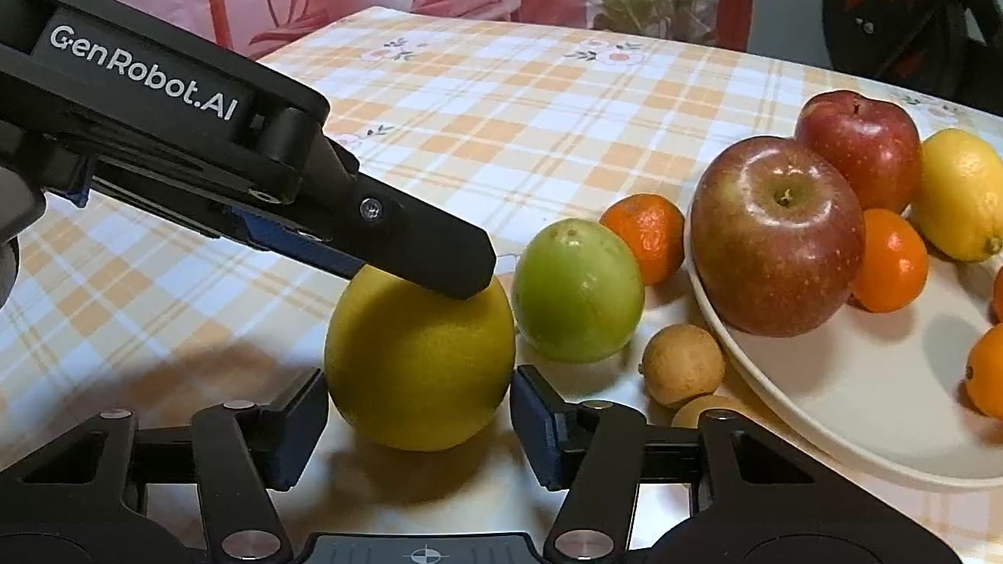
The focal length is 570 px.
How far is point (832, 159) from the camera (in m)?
0.182
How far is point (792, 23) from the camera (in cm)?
118.0
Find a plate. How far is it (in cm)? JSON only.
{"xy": [868, 388], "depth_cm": 14.4}
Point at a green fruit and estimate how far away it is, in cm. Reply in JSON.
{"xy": [578, 283], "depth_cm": 17.0}
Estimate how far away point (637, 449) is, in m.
0.080
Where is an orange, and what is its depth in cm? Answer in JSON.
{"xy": [893, 272], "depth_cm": 14.9}
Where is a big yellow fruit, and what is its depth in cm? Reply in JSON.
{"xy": [417, 365], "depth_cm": 12.5}
